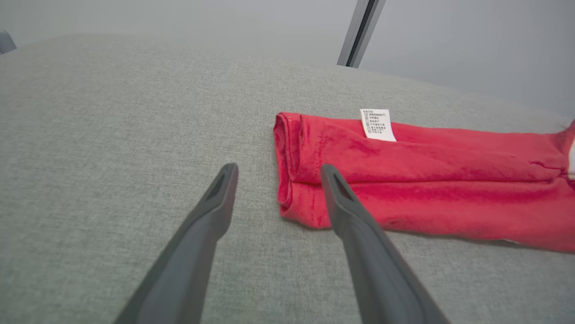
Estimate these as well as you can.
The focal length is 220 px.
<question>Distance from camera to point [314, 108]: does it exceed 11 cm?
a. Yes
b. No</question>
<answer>a</answer>
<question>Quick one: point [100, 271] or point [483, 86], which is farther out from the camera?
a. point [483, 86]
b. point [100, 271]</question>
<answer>a</answer>
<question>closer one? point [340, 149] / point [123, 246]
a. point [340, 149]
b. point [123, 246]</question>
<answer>b</answer>
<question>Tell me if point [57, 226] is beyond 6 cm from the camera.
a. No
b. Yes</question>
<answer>b</answer>
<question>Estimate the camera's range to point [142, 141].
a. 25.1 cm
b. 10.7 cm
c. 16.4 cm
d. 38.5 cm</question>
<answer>c</answer>
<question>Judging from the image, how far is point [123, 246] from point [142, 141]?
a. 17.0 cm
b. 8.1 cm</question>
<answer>b</answer>
